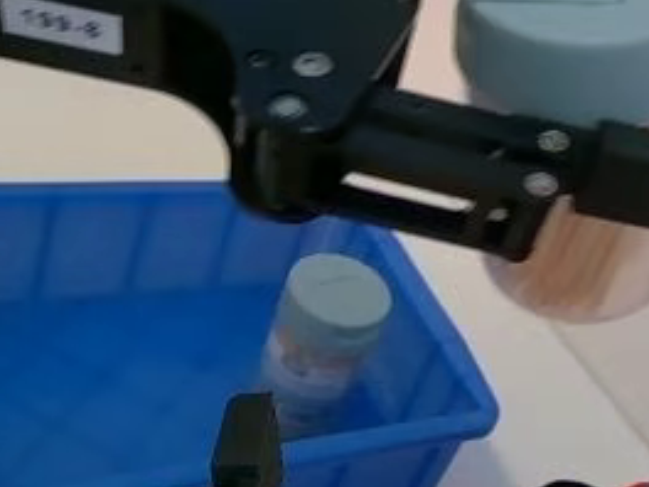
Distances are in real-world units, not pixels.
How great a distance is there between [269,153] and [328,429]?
344 mm

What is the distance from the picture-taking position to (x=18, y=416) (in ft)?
1.50

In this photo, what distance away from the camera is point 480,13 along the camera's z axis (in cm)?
16.6

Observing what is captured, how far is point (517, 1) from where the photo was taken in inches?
6.51

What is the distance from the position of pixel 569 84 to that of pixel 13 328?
1.256 ft

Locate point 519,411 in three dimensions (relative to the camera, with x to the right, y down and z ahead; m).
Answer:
(0.111, 0.094, 0.551)

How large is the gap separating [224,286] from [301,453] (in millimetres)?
170

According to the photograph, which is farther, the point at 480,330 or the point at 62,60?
the point at 480,330

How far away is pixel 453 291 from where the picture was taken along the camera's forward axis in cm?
61.7

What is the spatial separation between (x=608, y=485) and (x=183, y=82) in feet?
1.38

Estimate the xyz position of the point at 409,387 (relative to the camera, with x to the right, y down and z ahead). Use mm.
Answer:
(43, 70, 492)

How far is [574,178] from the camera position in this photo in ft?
0.56

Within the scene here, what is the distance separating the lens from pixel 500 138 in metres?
0.16

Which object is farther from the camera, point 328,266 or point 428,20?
point 428,20

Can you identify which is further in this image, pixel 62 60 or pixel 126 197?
pixel 126 197

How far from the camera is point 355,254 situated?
1.772ft

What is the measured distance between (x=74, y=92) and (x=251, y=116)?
537 millimetres

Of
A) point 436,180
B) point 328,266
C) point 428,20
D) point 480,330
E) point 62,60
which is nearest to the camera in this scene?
point 436,180

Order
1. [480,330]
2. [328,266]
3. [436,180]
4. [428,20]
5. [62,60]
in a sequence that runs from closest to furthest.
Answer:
[436,180] < [62,60] < [328,266] < [480,330] < [428,20]

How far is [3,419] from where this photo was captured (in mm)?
453

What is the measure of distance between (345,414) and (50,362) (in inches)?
5.60

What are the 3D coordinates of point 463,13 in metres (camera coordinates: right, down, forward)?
(0.025, -0.042, 0.172)

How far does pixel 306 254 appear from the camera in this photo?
1.844 ft
